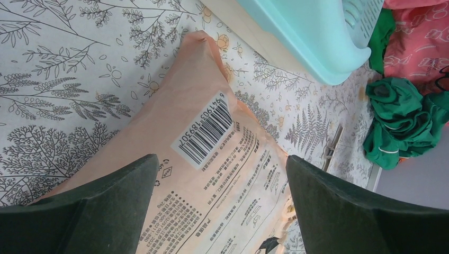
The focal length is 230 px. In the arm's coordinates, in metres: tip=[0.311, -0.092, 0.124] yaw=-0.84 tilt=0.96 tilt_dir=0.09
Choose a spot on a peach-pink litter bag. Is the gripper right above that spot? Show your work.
Peach-pink litter bag: at (218, 208)
Spot straight below the gripper: (183, 145)
Gap right in the picture ~ 0.028 m
Gap up in the picture ~ -0.061 m
Picture right, in the arm's axes = (cos(yaw), sin(yaw)) = (cos(-0.84), sin(-0.84)) = (0.667, -0.745)
Picture up, in the arm's axes = (-sin(yaw), cos(yaw)) = (0.745, 0.667)
Move = gap right * picture right + gap up * picture up = 0.028 * (0.667, -0.745) + (-0.061) * (0.745, 0.667) = (-0.027, -0.062) m
Goal = tip + move = (0.311, -0.092) + (-0.027, -0.062) = (0.284, -0.154) m
Distance to move = sqrt((-0.027)**2 + (-0.062)**2) = 0.068 m
Lined up (within 0.02 m)? 0.068 >= 0.02, so no
